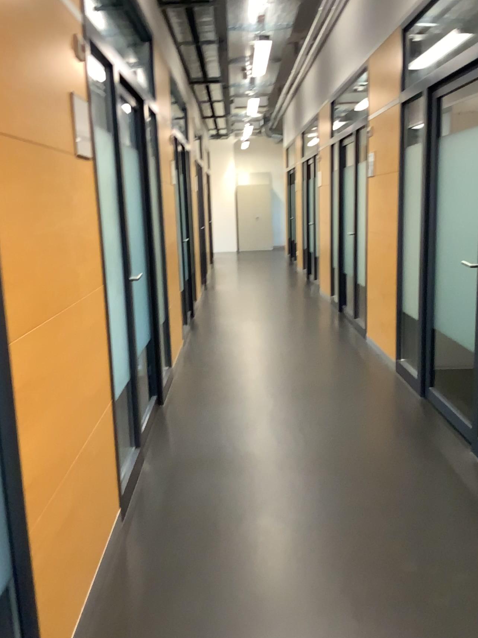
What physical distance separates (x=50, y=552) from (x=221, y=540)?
3.14ft

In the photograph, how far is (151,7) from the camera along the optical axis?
4312 mm

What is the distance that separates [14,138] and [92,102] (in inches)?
48.9

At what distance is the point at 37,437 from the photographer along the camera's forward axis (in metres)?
1.61

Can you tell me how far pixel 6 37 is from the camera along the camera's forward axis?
4.84 feet

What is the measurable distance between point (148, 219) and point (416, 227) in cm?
198

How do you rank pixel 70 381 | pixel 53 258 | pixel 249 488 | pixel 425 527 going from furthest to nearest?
1. pixel 249 488
2. pixel 425 527
3. pixel 70 381
4. pixel 53 258

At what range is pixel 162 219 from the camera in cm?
467

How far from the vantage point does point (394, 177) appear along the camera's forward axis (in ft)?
15.0

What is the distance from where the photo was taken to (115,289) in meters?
2.96

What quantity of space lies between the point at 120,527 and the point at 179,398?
1.73 m

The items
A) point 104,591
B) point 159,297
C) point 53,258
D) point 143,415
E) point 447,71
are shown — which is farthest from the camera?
point 159,297

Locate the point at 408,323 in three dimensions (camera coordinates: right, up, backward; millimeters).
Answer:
(1321, -31, -4647)

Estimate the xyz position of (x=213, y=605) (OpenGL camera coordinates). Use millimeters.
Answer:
(-91, -1002, -2100)

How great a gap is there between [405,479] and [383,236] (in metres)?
2.41

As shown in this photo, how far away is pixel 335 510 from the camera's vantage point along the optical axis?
2.70 meters

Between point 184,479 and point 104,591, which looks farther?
point 184,479

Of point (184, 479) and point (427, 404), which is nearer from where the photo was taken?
point (184, 479)

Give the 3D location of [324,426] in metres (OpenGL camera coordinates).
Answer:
(0.53, -0.66, -3.69)

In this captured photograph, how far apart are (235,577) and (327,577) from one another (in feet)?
1.13

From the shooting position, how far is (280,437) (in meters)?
3.54

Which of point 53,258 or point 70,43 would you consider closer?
point 53,258

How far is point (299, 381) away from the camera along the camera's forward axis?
460 cm
